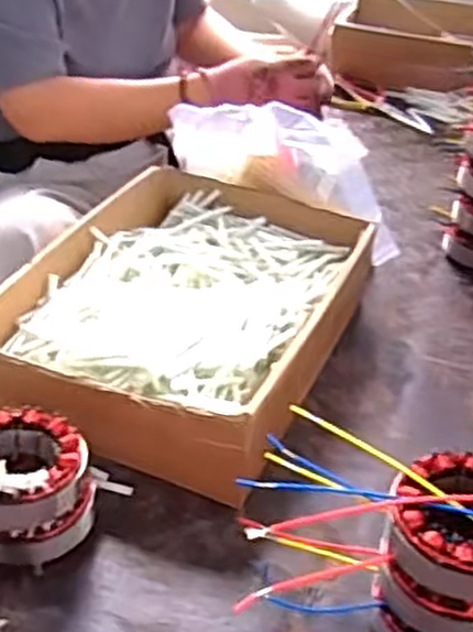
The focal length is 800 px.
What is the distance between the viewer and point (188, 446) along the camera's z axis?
0.552m

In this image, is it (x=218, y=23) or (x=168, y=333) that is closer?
(x=168, y=333)

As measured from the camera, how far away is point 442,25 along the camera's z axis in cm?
134.9

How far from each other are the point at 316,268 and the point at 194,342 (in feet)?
0.579

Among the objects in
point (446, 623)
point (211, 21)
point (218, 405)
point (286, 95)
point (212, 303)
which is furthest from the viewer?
point (211, 21)

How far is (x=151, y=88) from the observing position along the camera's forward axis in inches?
36.82

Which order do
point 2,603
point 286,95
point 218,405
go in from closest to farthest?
point 2,603 < point 218,405 < point 286,95

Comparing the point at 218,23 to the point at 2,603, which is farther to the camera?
the point at 218,23

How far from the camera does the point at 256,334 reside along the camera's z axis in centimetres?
62.9

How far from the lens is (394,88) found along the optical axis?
121.3 cm

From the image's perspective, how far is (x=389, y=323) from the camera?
767 mm

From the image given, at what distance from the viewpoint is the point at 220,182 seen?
2.710 feet

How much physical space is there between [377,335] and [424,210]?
256mm

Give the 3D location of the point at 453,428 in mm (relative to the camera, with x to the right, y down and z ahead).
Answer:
(181, 94, 660)

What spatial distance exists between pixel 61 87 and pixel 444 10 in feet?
2.453

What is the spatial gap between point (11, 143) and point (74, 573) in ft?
2.149

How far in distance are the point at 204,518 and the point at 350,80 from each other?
2.729 feet

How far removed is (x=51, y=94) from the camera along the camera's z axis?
0.915m

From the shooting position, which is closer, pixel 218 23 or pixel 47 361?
pixel 47 361

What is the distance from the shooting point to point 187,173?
0.829 meters

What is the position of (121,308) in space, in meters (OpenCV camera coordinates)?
(-0.093, -0.006, 0.653)

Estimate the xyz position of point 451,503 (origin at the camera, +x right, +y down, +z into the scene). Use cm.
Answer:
(12.0, 10.5, 44.2)

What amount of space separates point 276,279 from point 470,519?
323mm
